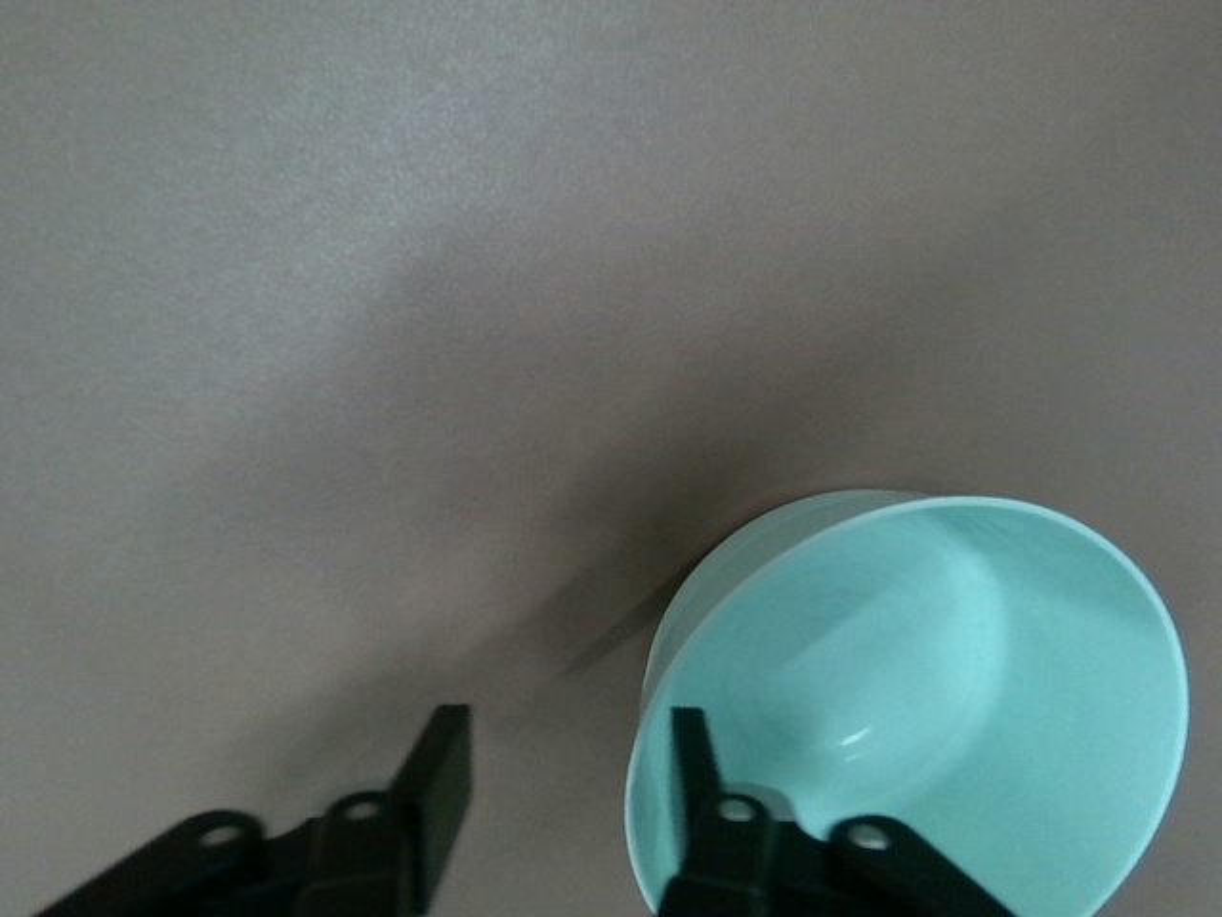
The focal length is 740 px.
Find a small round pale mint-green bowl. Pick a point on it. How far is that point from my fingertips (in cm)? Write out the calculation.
Where the fingertips would meet: at (570, 746), depth ≈ 16.4 cm
Small round pale mint-green bowl: at (957, 667), depth ≈ 19.3 cm
Ahead = object depth − fingertip depth = 19.3 − 16.4 = 2.9 cm
Right of the fingertips ≈ 10.0 cm
Down from the fingertips ≈ -1.0 cm
Total distance = √(ahead² + right² + down²) = √(2.9² + 10.0² + (-1.0)²) = 10.5 cm
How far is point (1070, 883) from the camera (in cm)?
17.0
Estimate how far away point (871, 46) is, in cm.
14.9
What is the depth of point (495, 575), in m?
0.170
